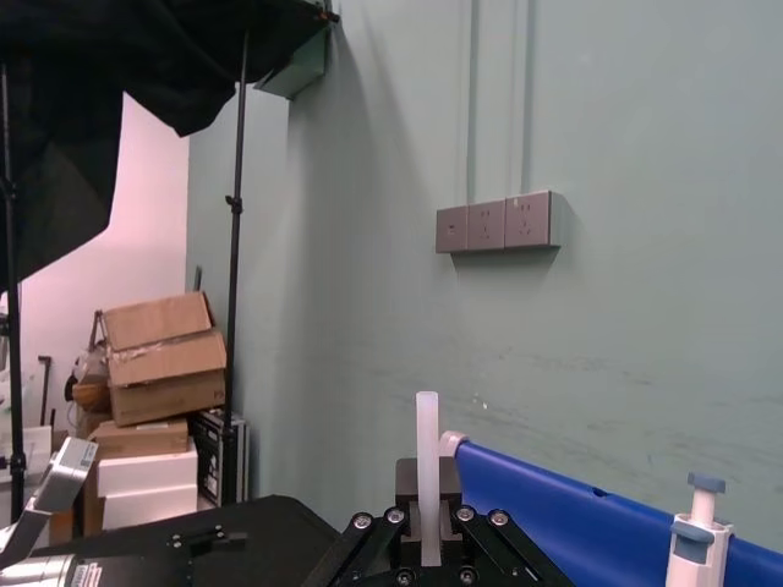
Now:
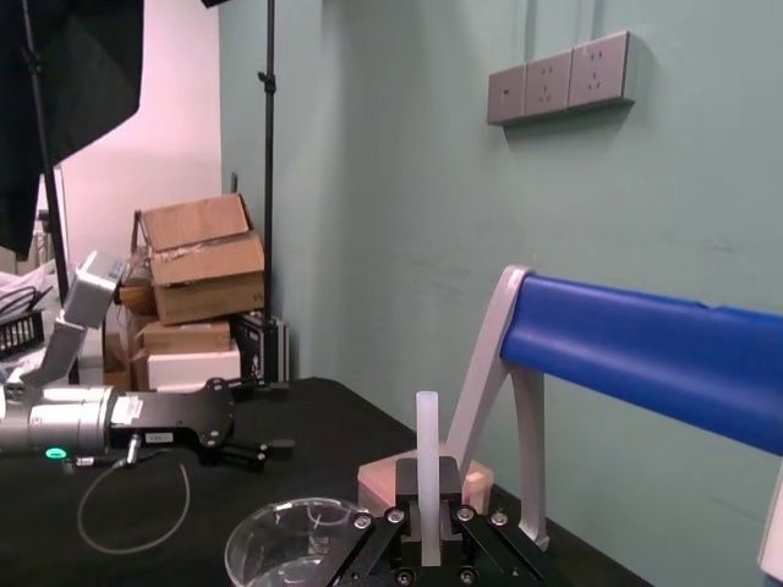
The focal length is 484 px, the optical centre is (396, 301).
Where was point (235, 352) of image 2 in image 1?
[192, 453]
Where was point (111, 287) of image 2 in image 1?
[86, 476]
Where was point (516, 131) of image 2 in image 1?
[463, 260]
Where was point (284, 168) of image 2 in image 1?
[248, 268]
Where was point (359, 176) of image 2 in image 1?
[320, 284]
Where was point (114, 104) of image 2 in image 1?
[84, 222]
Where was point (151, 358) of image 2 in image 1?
[101, 463]
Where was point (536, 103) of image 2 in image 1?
[478, 240]
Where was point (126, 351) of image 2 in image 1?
hidden
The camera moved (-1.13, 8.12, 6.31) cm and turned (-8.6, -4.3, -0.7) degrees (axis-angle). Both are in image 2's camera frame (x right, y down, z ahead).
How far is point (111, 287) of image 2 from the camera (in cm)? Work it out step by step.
In image 1: (86, 476)
Lens distortion: small
With the camera's turn undone = (86, 476) rotated by (8.6, 4.3, 0.7) degrees = (144, 389)
Disparity in y = 389 - 287 = 102 px
Pixels from centre = 389 - 301 = 88 px
Depth = (focal length * move down - pixels from centre * move ahead) / disparity = (484 * 8.12 - 88 * 6.31) / 102 = (3930.08 - 555.28) / 102 = 3374.8 / 102 = 33.1 cm
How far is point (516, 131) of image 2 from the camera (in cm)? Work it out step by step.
In image 1: (463, 260)
Lens distortion: small
With the camera's turn undone = (463, 260) rotated by (8.6, 4.3, 0.7) degrees = (504, 185)
Disparity in y = 185 - 131 = 54 px
Pixels from centre = 185 - 301 = -116 px
Depth = (focal length * move down - pixels from centre * move ahead) / disparity = (484 * 8.12 - (-116) * 6.31) / 54 = (3930.08 - (-731.96)) / 54 = 4662.04 / 54 = 86.3 cm
